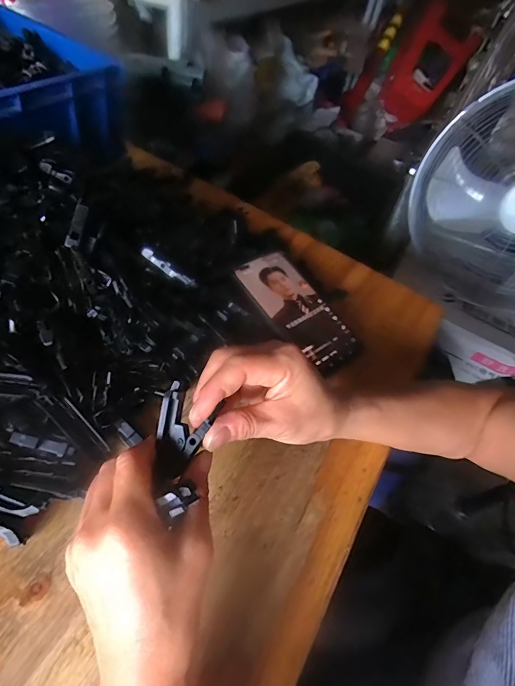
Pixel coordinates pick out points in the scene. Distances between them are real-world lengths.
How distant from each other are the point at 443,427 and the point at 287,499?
15.1 centimetres

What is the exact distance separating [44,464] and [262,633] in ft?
0.643

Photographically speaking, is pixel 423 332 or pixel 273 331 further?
pixel 423 332

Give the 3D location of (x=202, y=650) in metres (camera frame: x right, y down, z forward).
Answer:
(-0.036, 0.200, 0.249)

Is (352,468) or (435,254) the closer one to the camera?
(352,468)

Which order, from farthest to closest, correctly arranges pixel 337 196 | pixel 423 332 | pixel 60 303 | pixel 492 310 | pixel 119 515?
pixel 337 196 → pixel 492 310 → pixel 423 332 → pixel 60 303 → pixel 119 515

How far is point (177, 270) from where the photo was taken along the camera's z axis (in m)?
0.378

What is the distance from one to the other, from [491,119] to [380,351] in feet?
1.803

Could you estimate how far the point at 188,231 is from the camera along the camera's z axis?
44.4 centimetres

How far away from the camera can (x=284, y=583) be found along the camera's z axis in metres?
0.279

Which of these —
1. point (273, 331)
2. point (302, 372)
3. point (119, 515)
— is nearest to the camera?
point (119, 515)

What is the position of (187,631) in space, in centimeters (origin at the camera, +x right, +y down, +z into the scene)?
(-3.4, 14.1, 18.7)

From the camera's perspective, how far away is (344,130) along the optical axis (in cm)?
215.8

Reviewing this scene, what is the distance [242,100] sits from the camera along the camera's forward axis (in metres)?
1.211

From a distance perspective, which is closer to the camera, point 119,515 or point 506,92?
point 119,515

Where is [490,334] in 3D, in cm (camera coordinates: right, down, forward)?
(51.6, -1.8, 83.4)

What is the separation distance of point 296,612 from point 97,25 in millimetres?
1250

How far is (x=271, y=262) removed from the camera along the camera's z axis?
1.489 feet

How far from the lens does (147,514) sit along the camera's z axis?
192 millimetres

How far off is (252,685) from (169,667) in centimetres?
9.9

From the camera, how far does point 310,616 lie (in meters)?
0.270

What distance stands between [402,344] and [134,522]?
394mm

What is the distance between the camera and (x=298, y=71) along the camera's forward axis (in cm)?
174.2
